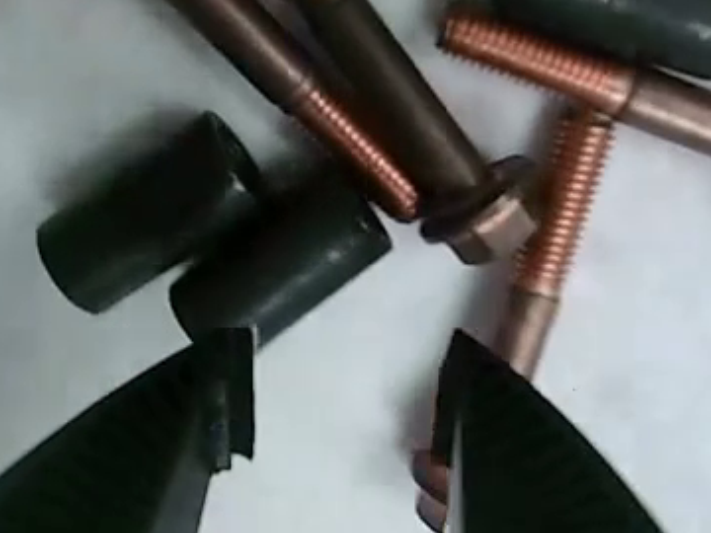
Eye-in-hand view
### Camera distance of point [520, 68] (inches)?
Somewhere near 5.3 in.

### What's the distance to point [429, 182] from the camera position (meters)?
It's roughly 0.139 m from the lens.

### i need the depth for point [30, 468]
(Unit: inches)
Roughly 3.9 in.

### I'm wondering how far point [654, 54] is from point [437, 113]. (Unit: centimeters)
That's roughly 3.2 cm.

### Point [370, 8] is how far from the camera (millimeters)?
Looks like 130 mm.

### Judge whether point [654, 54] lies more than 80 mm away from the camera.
yep

